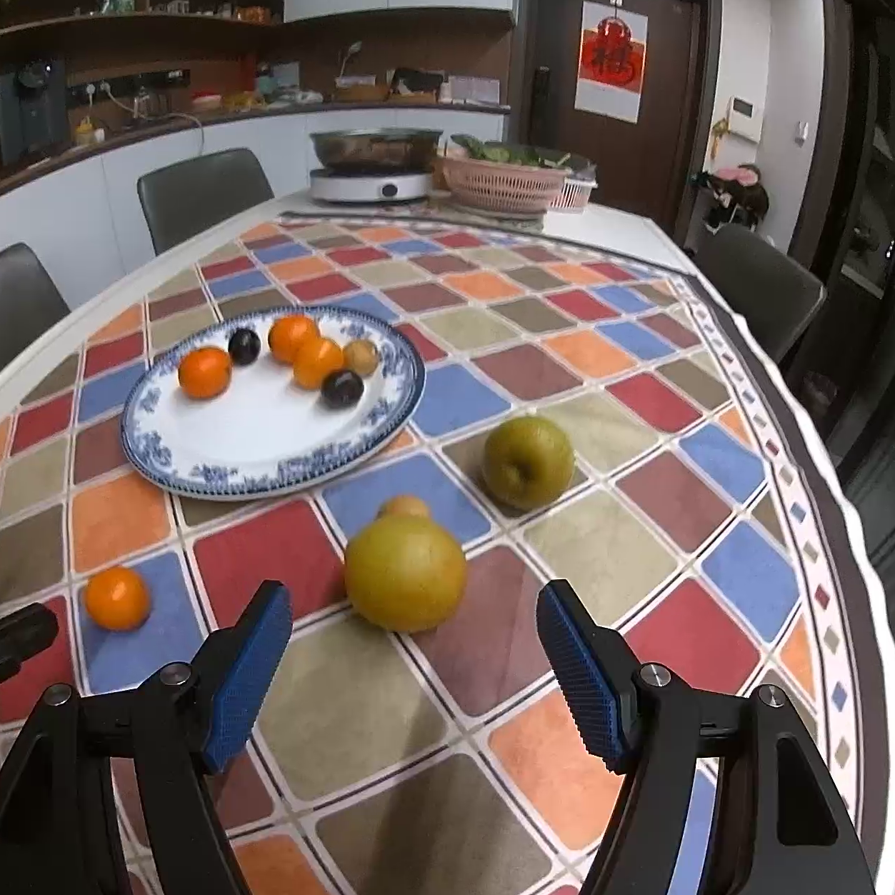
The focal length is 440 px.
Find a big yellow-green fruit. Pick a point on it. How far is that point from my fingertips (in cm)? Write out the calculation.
Where the fingertips would meet: pixel (418, 588), depth: about 12.9 cm
Big yellow-green fruit: pixel (406, 569), depth: about 15.9 cm
Forward = object depth - fingertip depth = 15.9 - 12.9 = 3.0 cm
Right of the fingertips: about -0.4 cm
Down from the fingertips: about 0.1 cm
Total distance = sqrt(forward^2 + right^2 + down^2) = sqrt(3.0^2 + (-0.4)^2 + 0.1^2) = 3.0 cm
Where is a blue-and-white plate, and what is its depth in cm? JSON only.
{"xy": [266, 437], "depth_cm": 26.4}
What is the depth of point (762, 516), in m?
0.234
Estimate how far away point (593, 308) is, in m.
0.427
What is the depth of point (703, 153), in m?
1.360
